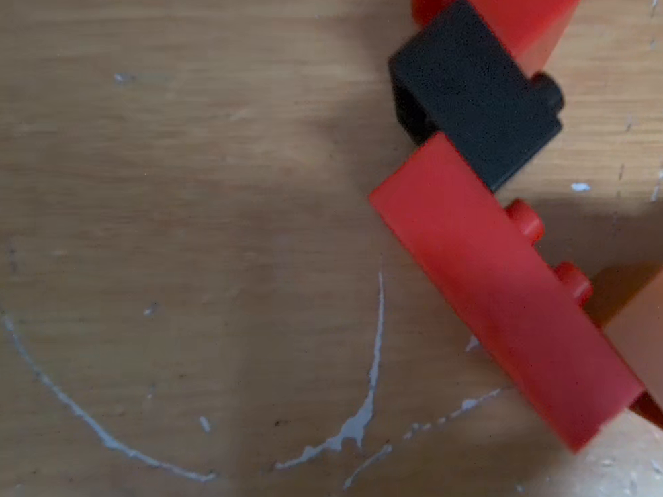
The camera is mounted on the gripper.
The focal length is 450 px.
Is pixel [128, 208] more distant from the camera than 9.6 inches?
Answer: no
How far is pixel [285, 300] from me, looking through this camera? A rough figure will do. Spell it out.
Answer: five inches
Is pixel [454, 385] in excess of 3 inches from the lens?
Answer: yes
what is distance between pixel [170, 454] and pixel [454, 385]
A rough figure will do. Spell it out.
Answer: three inches
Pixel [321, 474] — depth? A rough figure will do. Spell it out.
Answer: five inches
